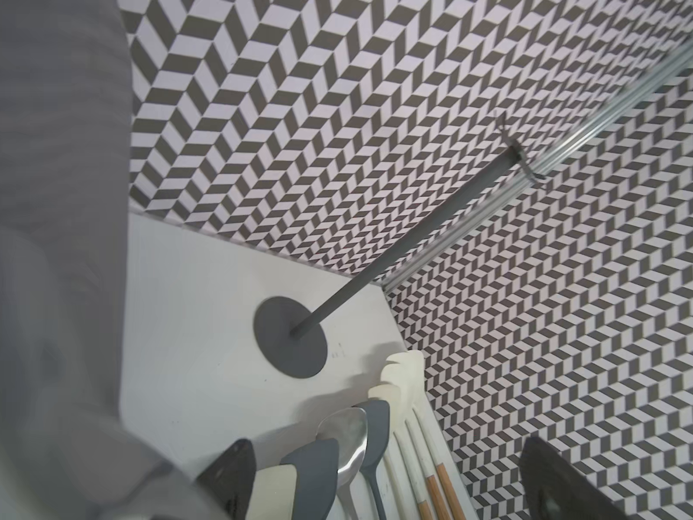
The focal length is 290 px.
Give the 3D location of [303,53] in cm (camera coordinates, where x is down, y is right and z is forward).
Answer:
(-22.4, -4.7, 35.5)

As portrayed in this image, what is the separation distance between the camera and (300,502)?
0.344 m

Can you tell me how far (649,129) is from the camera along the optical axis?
0.568m

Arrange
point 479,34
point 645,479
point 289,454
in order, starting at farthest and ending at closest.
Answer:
point 645,479, point 479,34, point 289,454

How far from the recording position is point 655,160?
55.3cm

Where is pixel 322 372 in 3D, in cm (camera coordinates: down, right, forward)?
(19.0, -4.1, 51.8)

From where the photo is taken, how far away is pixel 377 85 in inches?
16.18

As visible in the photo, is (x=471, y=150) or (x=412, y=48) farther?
(x=471, y=150)

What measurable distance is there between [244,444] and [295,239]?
1.724ft

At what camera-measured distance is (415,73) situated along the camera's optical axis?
1.354 feet

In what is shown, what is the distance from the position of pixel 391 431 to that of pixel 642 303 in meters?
0.542

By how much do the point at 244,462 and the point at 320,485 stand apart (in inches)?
13.91

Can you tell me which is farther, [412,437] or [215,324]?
[412,437]

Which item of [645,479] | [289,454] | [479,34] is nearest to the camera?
[289,454]

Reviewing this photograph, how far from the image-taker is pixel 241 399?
38.5 cm

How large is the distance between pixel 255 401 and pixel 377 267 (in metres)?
0.241

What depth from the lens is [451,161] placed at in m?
0.577

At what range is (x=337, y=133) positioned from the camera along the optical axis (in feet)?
1.476

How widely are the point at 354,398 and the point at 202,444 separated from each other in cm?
27.9

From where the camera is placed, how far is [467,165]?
60.2 centimetres

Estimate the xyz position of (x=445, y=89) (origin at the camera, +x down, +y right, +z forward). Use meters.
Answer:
(-0.244, 0.154, 0.446)

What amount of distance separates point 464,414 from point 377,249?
44.2 cm

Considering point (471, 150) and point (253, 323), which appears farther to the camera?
point (471, 150)
